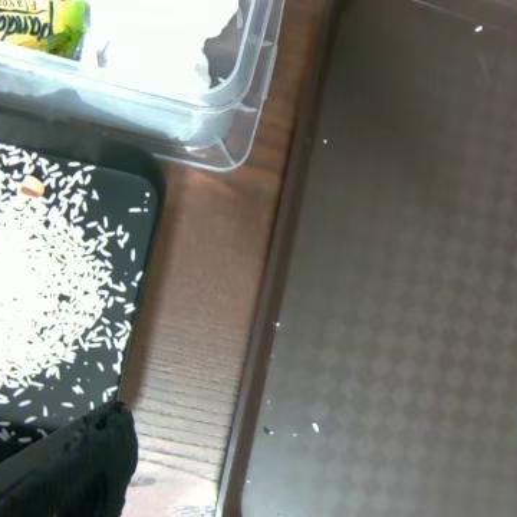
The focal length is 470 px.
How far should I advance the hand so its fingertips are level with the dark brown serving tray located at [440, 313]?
Around 201 millimetres
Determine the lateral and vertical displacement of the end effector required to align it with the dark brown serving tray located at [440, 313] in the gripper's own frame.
78 millimetres to the right, 102 millimetres down
